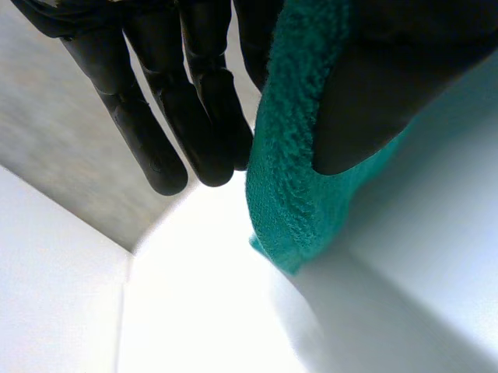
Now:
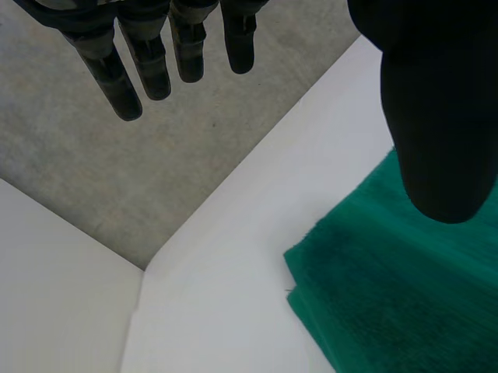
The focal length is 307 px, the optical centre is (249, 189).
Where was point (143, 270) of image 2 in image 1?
[129, 251]
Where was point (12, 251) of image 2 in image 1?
[23, 229]
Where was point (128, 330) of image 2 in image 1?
[124, 299]
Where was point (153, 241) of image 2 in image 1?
[141, 226]
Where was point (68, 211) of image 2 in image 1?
[63, 198]
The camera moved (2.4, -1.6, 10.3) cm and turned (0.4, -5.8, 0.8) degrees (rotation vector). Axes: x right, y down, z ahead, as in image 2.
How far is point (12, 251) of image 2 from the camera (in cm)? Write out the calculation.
Match in image 1: (23, 229)
Lens distortion: small
Without the rotation = (23, 229) rotated by (-0.4, 5.8, -0.8) degrees = (68, 231)
Parallax in x = 68 - 12 = 56 px
Pixels from centre = 68 - 249 = -181 px
Depth = (focal length × move right - pixels from centre × move ahead) / parallax = (307 × 2.4 - (-181) × 10.3) / 56 = (736.8 - (-1864.3)) / 56 = 2601.1 / 56 = 46.4 cm
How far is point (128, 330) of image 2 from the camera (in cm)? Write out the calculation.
Match in image 1: (124, 299)
Lens distortion: small
Without the rotation = (124, 299) rotated by (-0.4, 5.8, -0.8) degrees = (160, 299)
Parallax in x = 160 - 128 = 32 px
Pixels from centre = 160 - 249 = -89 px
Depth = (focal length × move right - pixels from centre × move ahead) / parallax = (307 × 2.4 - (-89) × 10.3) / 32 = (736.8 - (-916.7)) / 32 = 1653.5 / 32 = 51.7 cm
